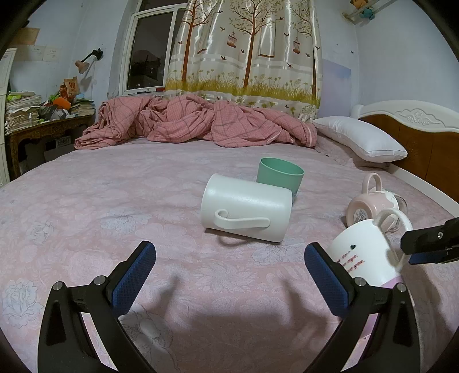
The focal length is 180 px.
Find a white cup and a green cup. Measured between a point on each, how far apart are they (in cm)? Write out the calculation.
White cup: at (243, 207), depth: about 21.2 cm
Green cup: at (274, 171), depth: about 29.9 cm
Difference in the image plane: about 8.3 cm
Depth difference = 29.9 - 21.2 = 8.7 cm
Total distance = sqrt(difference in the image plane^2 + depth difference^2) = sqrt(8.3^2 + 8.7^2) = 12.0 cm
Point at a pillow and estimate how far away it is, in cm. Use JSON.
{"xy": [370, 143], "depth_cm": 64.2}
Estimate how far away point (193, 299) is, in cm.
13.8
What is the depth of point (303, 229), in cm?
26.7
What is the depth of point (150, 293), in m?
0.135
